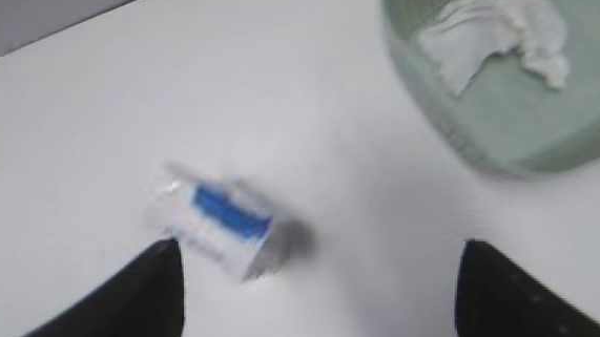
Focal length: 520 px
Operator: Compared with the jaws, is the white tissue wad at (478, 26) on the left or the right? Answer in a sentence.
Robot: To reach the white tissue wad at (478, 26), the hand has to go right.
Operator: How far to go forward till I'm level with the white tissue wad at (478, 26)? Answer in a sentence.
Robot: In the pointing direction, the distance still to close between the jaws and the white tissue wad at (478, 26) is 28.7 cm.
